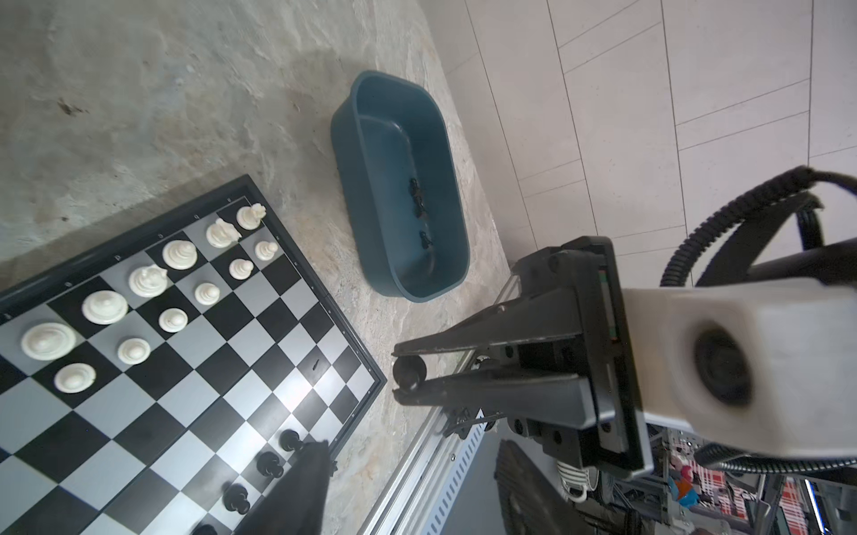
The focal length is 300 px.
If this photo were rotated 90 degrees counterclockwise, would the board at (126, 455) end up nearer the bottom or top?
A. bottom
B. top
A.
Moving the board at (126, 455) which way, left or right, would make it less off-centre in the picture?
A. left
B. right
B.
